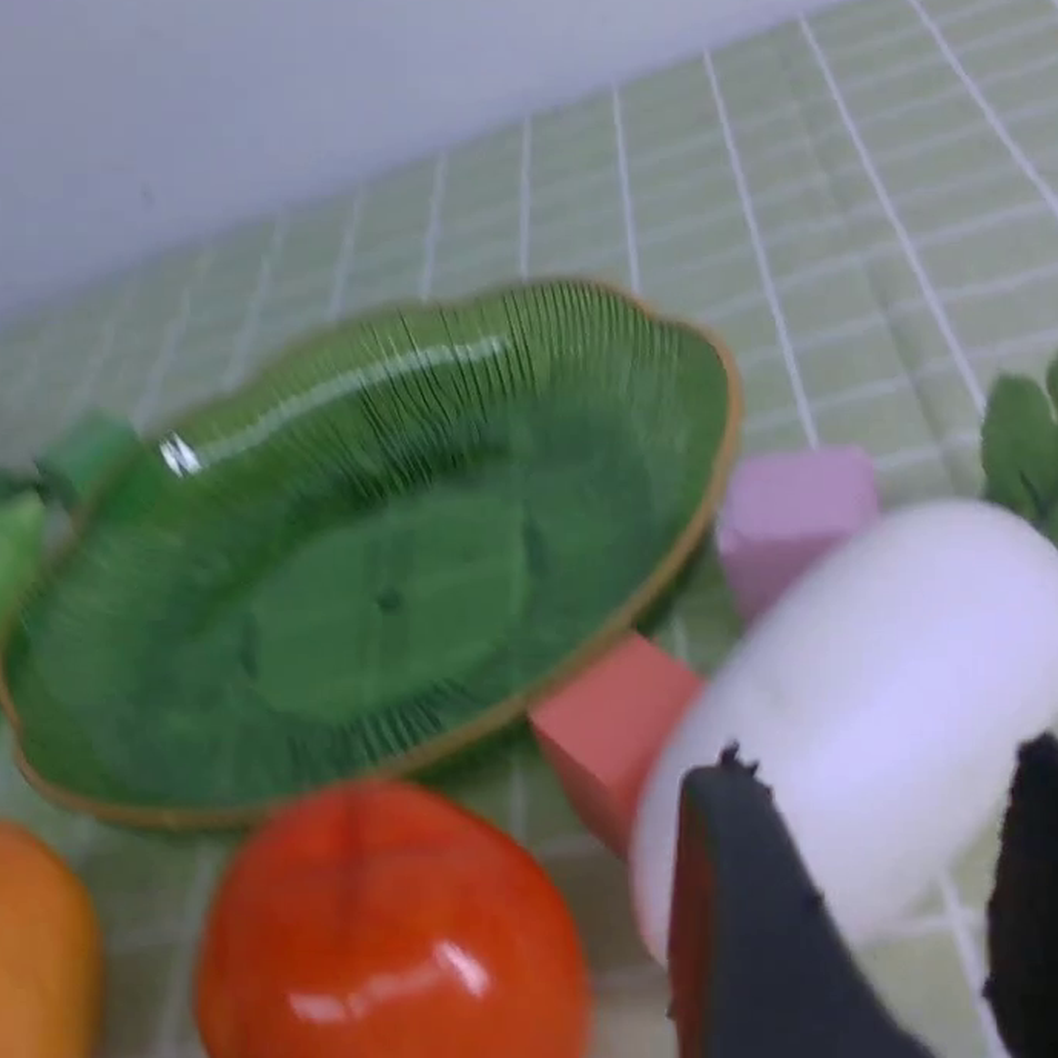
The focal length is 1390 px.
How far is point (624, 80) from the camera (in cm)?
73.4
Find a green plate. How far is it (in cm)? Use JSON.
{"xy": [401, 530], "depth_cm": 48.6}
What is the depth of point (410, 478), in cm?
50.7
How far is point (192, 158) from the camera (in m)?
0.788
